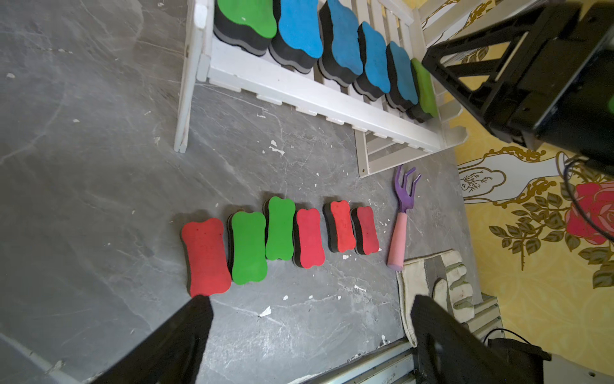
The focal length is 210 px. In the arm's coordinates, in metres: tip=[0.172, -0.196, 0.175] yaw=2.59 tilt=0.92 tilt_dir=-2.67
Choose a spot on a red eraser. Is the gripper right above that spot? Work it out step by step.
Red eraser: at (201, 235)
Going straight down, the gripper lands at: (224, 276)
Offset right in the picture ~ -0.026 m
Offset up in the picture ~ 0.038 m
Picture right, in the arm's axes = (cos(yaw), sin(yaw)) = (cos(2.59), sin(2.59)) = (-0.852, 0.524)
Picture up, in the arm's axes = (-sin(yaw), cos(yaw)) = (-0.524, -0.852)
Move = offset right * picture right + offset up * picture up = -0.026 * (-0.852, 0.524) + 0.038 * (-0.524, -0.852) = (0.002, -0.046) m
New position = tip + move = (0.172, -0.196) + (0.002, -0.046) = (0.174, -0.242) m
Distance to move = sqrt(0.002**2 + (-0.046)**2) = 0.046 m
Lined up (within 0.02 m)? 0.046 >= 0.02, so no
